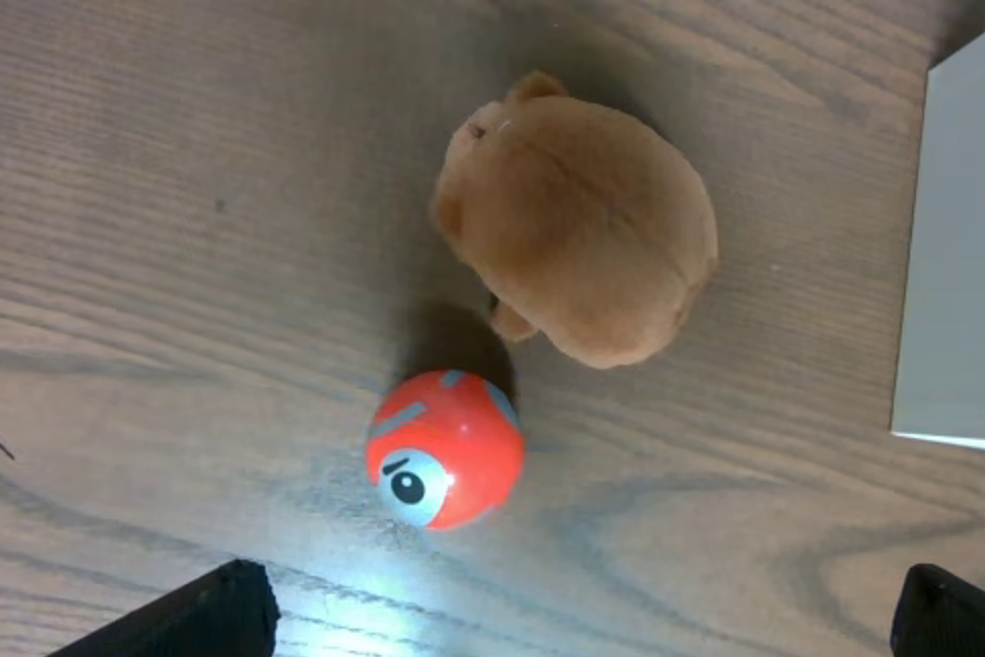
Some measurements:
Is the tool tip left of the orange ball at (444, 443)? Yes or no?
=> no
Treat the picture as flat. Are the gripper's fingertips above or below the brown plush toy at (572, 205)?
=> below
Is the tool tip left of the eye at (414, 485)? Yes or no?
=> no
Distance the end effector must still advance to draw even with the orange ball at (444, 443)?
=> 11.8 centimeters
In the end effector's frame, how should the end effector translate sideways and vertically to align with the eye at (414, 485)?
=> left: 5.4 centimeters, down: 6.3 centimeters
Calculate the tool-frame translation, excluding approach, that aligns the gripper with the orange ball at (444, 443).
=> left: 4.3 centimeters, down: 4.9 centimeters
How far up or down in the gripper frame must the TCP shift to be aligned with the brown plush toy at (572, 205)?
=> up: 2.4 centimeters
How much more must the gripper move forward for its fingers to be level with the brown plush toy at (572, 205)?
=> 14.5 centimeters
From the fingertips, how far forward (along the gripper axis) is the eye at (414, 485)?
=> 11.2 centimeters
